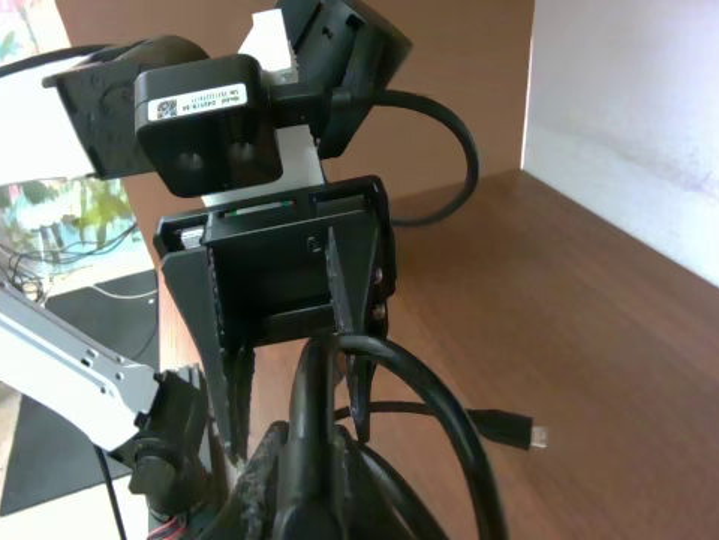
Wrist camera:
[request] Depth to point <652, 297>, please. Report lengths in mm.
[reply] Approximately 742 mm.
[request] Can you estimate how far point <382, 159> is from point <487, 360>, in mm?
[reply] Approximately 502 mm.
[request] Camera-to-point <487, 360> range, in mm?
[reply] Approximately 664 mm.
